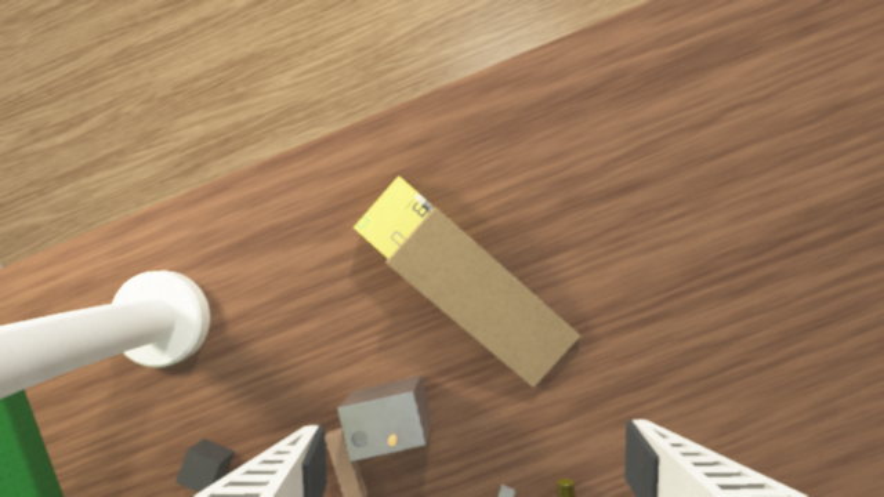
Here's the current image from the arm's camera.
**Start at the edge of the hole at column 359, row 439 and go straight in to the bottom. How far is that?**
0.6 centimeters.

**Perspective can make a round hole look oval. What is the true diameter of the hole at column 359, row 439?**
1.4 centimeters.

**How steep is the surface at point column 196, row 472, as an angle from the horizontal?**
0 degrees.

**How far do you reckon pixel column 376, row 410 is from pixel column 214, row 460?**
16.9 centimeters.

